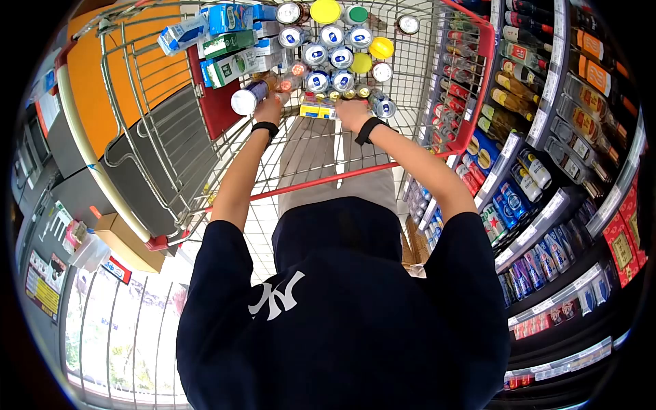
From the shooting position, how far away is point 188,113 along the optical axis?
34.4cm

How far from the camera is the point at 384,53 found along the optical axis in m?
0.44

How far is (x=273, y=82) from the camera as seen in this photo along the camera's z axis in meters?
0.57

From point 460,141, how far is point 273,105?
0.50 m

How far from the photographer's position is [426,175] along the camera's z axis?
324mm

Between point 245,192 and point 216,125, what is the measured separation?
0.806ft

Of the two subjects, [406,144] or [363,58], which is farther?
[363,58]

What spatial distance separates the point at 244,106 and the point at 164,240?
0.37 metres

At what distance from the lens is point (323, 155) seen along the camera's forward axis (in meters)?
0.87

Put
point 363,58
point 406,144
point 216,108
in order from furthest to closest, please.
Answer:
point 363,58
point 216,108
point 406,144

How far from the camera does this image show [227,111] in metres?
0.45

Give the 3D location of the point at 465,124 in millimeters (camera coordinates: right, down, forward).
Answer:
(329, -192, 422)

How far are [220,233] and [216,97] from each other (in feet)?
1.09

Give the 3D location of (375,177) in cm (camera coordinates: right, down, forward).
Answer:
(11.9, -6.9, 57.8)

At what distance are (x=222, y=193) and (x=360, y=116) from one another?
1.037ft

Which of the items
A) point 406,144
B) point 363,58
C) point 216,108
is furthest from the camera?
point 363,58

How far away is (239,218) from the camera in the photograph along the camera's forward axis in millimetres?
310

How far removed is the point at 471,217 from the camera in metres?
0.26

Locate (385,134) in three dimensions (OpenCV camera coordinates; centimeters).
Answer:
(10.3, -13.1, 38.6)

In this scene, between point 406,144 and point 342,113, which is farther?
point 342,113

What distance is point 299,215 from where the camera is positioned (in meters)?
0.54

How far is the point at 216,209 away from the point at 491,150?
95.0 centimetres
